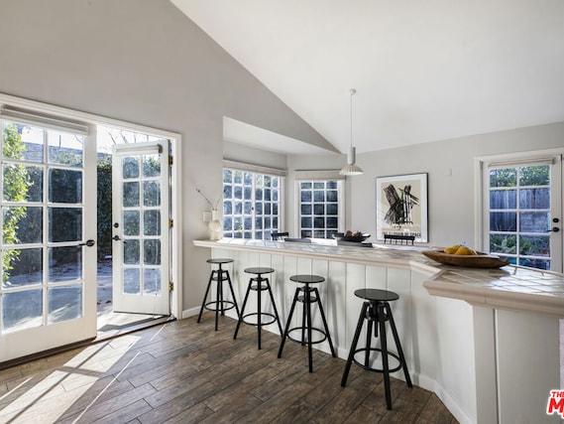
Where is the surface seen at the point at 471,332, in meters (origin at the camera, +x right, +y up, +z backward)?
(0.99, -0.63, -1.56)

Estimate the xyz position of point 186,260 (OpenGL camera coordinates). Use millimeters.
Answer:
(-1090, -555, -3376)

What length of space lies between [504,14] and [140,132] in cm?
343

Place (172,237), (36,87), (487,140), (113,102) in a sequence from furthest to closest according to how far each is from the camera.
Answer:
(487,140)
(172,237)
(113,102)
(36,87)

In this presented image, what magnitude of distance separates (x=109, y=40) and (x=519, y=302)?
3.58 metres

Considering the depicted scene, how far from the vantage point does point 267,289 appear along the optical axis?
278 centimetres

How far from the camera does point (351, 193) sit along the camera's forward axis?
18.2ft

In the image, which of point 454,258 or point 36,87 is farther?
point 36,87

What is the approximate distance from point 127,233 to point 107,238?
3.60 m

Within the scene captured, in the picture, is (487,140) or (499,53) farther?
(487,140)

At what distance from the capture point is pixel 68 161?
263cm

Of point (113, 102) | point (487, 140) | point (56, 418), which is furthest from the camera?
point (487, 140)

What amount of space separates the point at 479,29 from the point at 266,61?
2239 millimetres

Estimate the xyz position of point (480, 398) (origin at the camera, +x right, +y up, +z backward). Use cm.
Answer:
(90, -85, -137)

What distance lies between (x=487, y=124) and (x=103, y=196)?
23.2ft

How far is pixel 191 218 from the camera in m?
3.44

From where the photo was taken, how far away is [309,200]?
230 inches

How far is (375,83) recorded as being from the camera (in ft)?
11.9

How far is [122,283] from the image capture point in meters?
3.40

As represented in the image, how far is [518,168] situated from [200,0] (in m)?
4.38

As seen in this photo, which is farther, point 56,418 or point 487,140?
point 487,140

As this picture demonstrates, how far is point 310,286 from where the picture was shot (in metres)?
2.71

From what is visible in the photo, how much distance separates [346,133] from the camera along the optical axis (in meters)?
4.90
